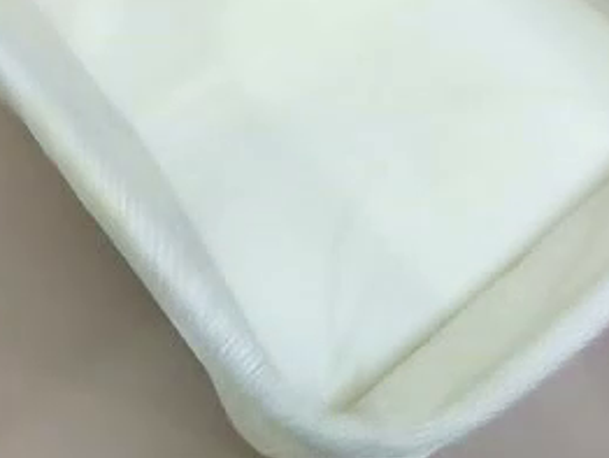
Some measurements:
**How far from the camera would you say the surface at (224, 33) is (centimetres)? Return JSON.**
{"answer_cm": 30.6}

**What's the spatial distance between the surface at (352, 147) and the surface at (431, 217) (centimetres)? Return JSON.**
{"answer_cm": 3.6}

**Camera-to-surface at (254, 238) range (centimetres)? Return JSON.**
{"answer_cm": 28.5}

**From this vantage point, how far off is the surface at (126, 414) (centimetres)? Return JSON.**
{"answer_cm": 27.6}

**Can you tell how far the surface at (431, 217) is from the camera (centimetres)? Return JSON.**
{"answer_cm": 29.0}

**distance the surface at (254, 238) and the surface at (110, 454)
(Unit: centimetres) Return JSON.**
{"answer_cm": 8.8}

**The surface at (3, 91) or the surface at (352, 147): which one is nearer the camera? Return JSON.**
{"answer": "surface at (3, 91)"}

